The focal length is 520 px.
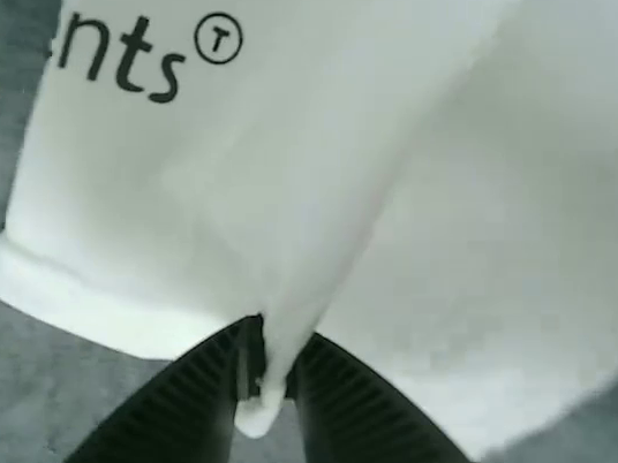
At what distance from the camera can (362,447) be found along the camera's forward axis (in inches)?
3.52

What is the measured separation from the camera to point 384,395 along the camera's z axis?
3.98 inches

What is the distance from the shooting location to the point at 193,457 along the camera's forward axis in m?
0.086

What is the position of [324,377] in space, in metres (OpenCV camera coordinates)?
(0.003, 0.031, 0.110)

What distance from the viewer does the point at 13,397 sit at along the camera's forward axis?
15.8cm

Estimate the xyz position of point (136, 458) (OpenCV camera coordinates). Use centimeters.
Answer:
(-2.8, 3.7, 8.4)

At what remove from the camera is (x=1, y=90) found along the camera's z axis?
116 millimetres

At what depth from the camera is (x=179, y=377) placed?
10.5 centimetres

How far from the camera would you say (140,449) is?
0.283 ft

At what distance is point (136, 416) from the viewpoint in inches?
3.67

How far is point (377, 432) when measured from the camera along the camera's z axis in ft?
0.303

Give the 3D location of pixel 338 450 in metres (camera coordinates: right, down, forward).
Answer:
(0.005, 0.037, 0.089)
